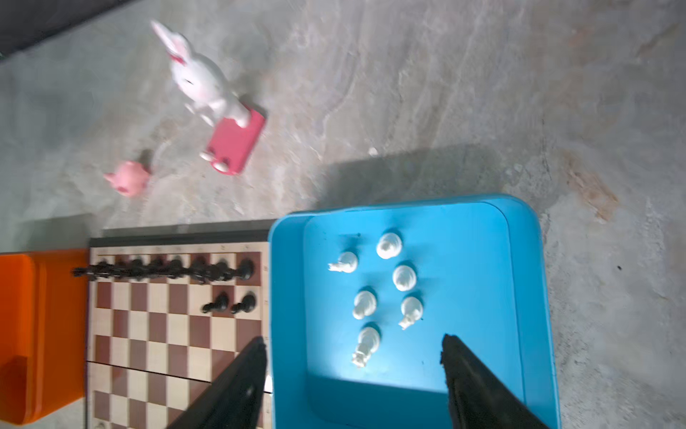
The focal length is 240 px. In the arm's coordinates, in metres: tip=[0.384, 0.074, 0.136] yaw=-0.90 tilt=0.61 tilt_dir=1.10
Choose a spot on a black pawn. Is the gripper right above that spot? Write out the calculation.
Black pawn: at (246, 306)
Where the gripper would land: (389, 283)
Offset right in the picture ≈ -0.134 m
Offset up in the picture ≈ -0.023 m
Picture right, in the arm's axes = (cos(yaw), sin(yaw)) = (cos(-0.90), sin(-0.90)) = (0.622, -0.783)
Picture up, in the arm's axes = (-sin(yaw), cos(yaw)) = (0.783, 0.622)
Move = offset right * picture right + offset up * picture up = -0.134 * (0.622, -0.783) + (-0.023) * (0.783, 0.622) = (-0.101, 0.091) m
New position = tip + move = (0.384, 0.074) + (-0.101, 0.091) = (0.283, 0.165) m
Length of the move = sqrt((-0.101)^2 + 0.091^2) = 0.136 m
Lined up (within 0.02 m)? 0.136 >= 0.02, so no
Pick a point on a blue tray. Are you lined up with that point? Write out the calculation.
Blue tray: at (472, 251)
Where the gripper would land: (389, 283)
Offset right in the picture ≈ 0.069 m
Offset up in the picture ≈ 0.029 m
Picture right, in the arm's axes = (cos(yaw), sin(yaw)) = (cos(-0.90), sin(-0.90)) = (0.622, -0.783)
Picture up, in the arm's axes = (-sin(yaw), cos(yaw)) = (0.783, 0.622)
Move = offset right * picture right + offset up * picture up = 0.069 * (0.622, -0.783) + 0.029 * (0.783, 0.622) = (0.066, -0.036) m
New position = tip + move = (0.384, 0.074) + (0.066, -0.036) = (0.450, 0.038) m
Length of the move = sqrt(0.066^2 + (-0.036)^2) = 0.075 m
Lined up (within 0.02 m)? 0.075 >= 0.02, so no
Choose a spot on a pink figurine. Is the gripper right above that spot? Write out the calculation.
Pink figurine: at (127, 181)
Where the gripper would land: (389, 283)
Offset right in the picture ≈ -0.310 m
Offset up in the picture ≈ 0.103 m
Picture right, in the arm's axes = (cos(yaw), sin(yaw)) = (cos(-0.90), sin(-0.90)) = (0.622, -0.783)
Picture up, in the arm's axes = (-sin(yaw), cos(yaw)) = (0.783, 0.622)
Move = offset right * picture right + offset up * picture up = -0.310 * (0.622, -0.783) + 0.103 * (0.783, 0.622) = (-0.112, 0.307) m
New position = tip + move = (0.384, 0.074) + (-0.112, 0.307) = (0.272, 0.381) m
Length of the move = sqrt((-0.112)^2 + 0.307^2) = 0.327 m
Lined up (within 0.02 m)? 0.327 >= 0.02, so no
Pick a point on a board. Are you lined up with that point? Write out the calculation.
Board: at (160, 347)
Where the gripper would land: (389, 283)
Offset right in the picture ≈ -0.256 m
Offset up in the picture ≈ -0.075 m
Picture right, in the arm's axes = (cos(yaw), sin(yaw)) = (cos(-0.90), sin(-0.90)) = (0.622, -0.783)
Picture up, in the arm's axes = (-sin(yaw), cos(yaw)) = (0.783, 0.622)
Move = offset right * picture right + offset up * picture up = -0.256 * (0.622, -0.783) + (-0.075) * (0.783, 0.622) = (-0.218, 0.154) m
New position = tip + move = (0.384, 0.074) + (-0.218, 0.154) = (0.166, 0.228) m
Length of the move = sqrt((-0.218)^2 + 0.154^2) = 0.267 m
Lined up (within 0.02 m)? 0.267 >= 0.02, so no
